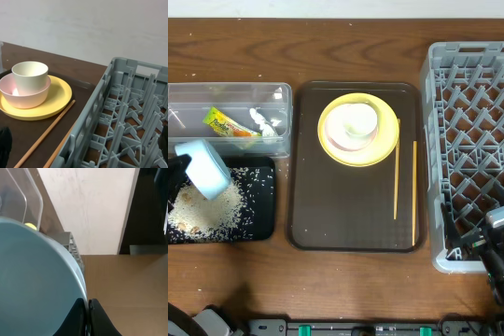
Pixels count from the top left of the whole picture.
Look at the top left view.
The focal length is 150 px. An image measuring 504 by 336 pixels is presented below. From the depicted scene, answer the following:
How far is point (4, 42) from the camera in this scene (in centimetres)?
75.3

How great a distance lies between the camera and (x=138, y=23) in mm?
520

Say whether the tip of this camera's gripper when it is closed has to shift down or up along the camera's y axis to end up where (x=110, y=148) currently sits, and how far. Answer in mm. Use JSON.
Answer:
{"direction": "down", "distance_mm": 76}

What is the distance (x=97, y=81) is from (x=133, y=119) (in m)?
0.186

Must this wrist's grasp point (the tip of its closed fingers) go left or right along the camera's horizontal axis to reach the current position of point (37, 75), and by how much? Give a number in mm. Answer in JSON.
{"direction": "left", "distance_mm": 96}

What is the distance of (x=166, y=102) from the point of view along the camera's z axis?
0.405 m

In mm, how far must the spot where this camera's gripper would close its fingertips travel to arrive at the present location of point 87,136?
168

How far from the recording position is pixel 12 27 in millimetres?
700

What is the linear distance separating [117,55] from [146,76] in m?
0.186

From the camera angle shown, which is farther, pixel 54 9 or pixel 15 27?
pixel 15 27

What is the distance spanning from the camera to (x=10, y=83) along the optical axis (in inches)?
14.40

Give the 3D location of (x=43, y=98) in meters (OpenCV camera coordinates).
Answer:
(-0.097, 0.035, 0.358)

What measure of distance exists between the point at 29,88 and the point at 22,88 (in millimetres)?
17

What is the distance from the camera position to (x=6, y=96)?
0.316 meters

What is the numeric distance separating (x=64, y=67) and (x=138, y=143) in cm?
37.5

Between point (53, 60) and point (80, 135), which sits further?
point (53, 60)

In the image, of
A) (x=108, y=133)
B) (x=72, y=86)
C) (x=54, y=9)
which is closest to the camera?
(x=108, y=133)

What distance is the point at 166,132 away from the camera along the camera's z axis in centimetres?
8.9

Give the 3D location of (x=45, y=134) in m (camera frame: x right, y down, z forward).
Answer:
(-0.073, 0.097, 0.289)

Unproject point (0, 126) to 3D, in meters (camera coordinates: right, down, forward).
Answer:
(-0.167, 0.084, 0.300)

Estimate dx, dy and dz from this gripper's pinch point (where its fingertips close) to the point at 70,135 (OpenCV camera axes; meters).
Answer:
(-0.015, 0.027, 0.085)

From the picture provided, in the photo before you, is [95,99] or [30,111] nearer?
[95,99]

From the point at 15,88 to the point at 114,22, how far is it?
0.402m

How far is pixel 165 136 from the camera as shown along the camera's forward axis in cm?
8.8

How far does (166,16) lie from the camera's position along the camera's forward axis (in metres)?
0.485

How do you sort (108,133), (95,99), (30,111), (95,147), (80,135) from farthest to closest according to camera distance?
(30,111) > (108,133) > (95,147) > (95,99) > (80,135)

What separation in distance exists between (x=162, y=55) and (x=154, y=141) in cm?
40.7
